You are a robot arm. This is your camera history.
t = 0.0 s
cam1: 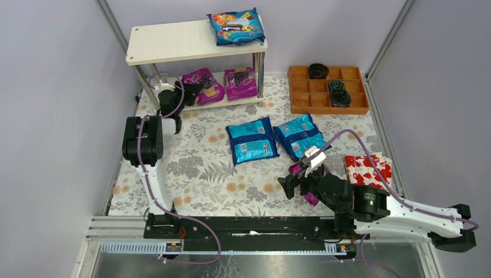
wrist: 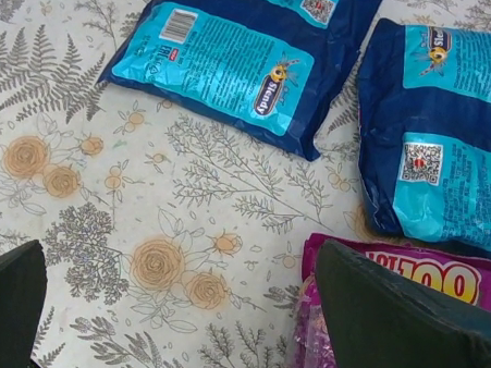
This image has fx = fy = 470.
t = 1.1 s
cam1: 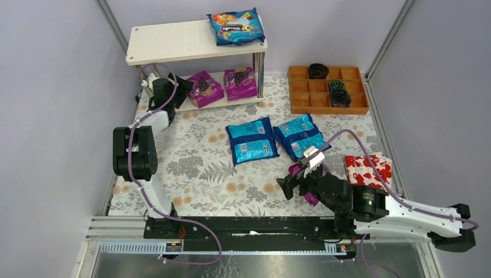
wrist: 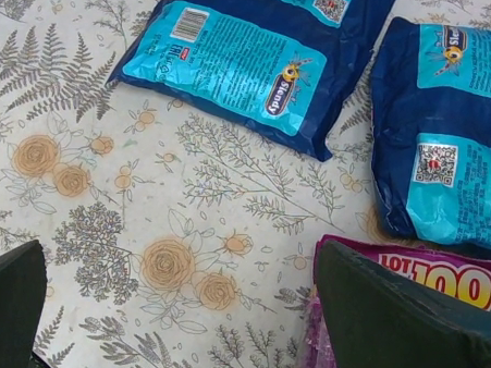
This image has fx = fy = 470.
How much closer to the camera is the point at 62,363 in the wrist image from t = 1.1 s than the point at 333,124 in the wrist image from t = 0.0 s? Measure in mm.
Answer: 86
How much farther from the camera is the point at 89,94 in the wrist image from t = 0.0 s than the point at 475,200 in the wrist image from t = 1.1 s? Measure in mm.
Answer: 66
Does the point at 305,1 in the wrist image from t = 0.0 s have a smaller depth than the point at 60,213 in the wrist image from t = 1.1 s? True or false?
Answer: False
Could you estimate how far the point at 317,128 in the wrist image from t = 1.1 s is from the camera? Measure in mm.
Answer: 368
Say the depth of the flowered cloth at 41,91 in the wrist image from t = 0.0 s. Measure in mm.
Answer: 401
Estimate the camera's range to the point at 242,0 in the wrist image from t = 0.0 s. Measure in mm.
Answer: 399
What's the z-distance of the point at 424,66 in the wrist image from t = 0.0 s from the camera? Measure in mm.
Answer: 368
